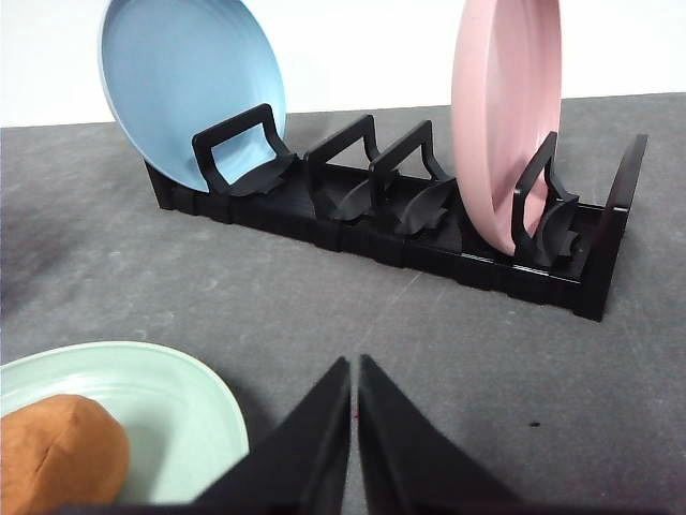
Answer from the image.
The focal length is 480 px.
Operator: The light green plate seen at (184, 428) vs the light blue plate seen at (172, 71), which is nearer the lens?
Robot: The light green plate.
